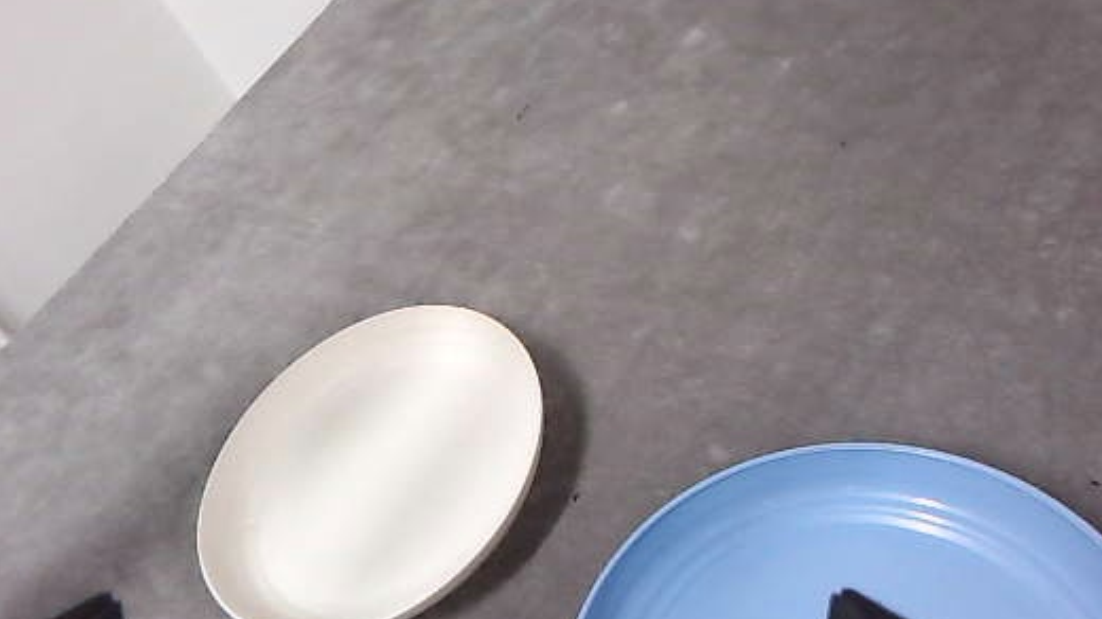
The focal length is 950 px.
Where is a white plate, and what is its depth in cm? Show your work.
Location: (376, 471)
Endpoints: (232, 615), (512, 335)
Size in pixels = sqrt((512 - 232)^2 + (615 - 335)^2) = 396 px
Real size ≈ 19.2 cm
Distance = focal length * real size / size in pixels = 950 * 19.2 / 396 = 46.1 cm
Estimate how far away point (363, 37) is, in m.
0.810
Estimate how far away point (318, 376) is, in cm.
53.8
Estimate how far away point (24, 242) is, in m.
1.341
